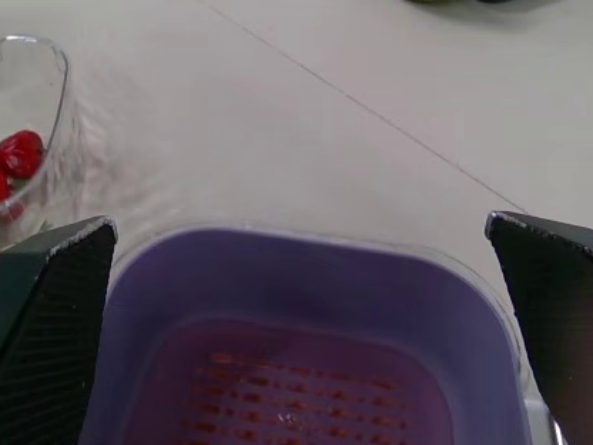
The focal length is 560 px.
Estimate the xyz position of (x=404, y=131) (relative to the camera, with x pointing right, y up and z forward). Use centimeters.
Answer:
(7.2, 6.2, 38.4)

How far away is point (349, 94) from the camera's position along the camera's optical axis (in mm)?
408

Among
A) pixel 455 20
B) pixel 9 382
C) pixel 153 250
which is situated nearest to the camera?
pixel 9 382

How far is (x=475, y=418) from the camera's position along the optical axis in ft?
0.717

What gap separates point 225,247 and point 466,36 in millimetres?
339

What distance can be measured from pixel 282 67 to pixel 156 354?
0.865ft

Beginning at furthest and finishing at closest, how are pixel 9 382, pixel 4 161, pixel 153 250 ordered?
pixel 4 161, pixel 153 250, pixel 9 382

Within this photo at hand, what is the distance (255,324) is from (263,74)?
9.27 inches

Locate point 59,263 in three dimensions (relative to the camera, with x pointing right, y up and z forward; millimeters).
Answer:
(-32, -5, 72)

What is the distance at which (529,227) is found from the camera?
0.300ft

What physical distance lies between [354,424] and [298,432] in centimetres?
2.4

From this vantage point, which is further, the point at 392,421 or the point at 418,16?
the point at 418,16

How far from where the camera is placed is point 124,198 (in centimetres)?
33.3

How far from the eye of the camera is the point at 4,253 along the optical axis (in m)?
0.072

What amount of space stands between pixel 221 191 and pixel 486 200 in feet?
0.525

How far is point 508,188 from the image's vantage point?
0.350 meters

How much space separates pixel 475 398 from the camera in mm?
217

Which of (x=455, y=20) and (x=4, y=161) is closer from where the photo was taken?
(x=4, y=161)

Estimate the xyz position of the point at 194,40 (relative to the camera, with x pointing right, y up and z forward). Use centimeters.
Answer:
(-8.6, 15.1, 45.0)

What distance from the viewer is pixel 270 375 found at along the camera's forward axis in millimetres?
249

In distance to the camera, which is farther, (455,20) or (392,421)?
(455,20)

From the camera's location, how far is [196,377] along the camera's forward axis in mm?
243

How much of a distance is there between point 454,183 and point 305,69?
0.150m
